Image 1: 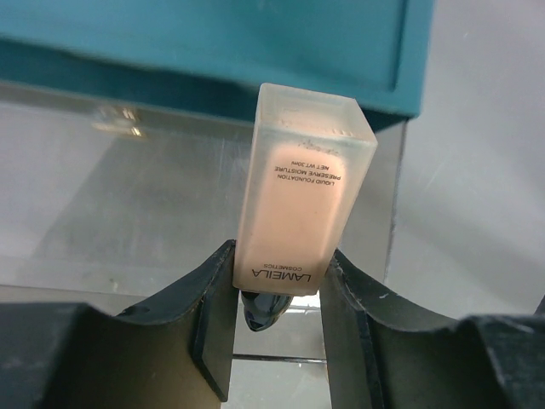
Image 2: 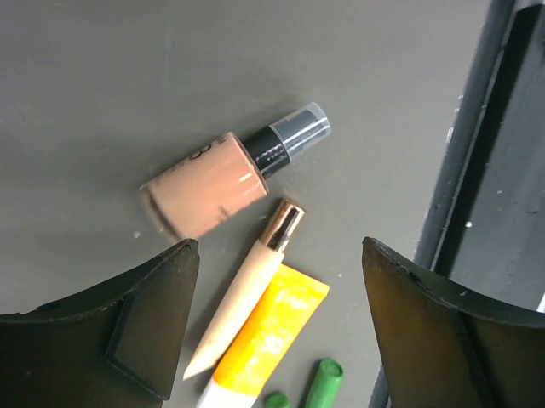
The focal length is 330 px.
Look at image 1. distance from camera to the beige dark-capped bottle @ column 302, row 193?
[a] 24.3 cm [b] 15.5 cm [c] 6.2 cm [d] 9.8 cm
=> d
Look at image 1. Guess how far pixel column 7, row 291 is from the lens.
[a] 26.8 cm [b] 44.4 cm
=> a
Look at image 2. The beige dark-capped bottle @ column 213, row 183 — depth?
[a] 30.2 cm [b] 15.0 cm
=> b
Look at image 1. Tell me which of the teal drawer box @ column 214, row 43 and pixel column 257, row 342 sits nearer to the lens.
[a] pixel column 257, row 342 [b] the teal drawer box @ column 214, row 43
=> b
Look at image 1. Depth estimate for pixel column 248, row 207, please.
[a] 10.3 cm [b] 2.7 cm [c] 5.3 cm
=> a
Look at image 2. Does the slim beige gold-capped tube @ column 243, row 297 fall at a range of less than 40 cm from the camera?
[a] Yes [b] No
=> a
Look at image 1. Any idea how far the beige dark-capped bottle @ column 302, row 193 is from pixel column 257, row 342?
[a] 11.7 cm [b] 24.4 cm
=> b
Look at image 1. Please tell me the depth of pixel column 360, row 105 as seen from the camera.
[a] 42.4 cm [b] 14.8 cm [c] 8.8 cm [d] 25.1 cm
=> b
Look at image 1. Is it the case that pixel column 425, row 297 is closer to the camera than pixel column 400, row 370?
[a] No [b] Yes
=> a
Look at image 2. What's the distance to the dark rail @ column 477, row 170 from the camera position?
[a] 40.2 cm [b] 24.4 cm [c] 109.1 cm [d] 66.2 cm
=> b
